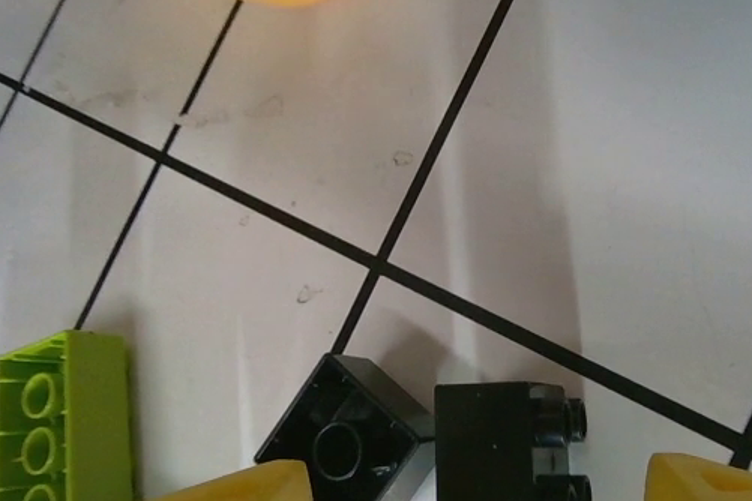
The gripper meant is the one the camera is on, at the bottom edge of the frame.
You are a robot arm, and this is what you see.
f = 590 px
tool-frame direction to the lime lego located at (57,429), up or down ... Down
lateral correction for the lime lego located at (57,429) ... Left
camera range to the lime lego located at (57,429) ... 171 mm
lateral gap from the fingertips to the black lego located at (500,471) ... Right 5 mm
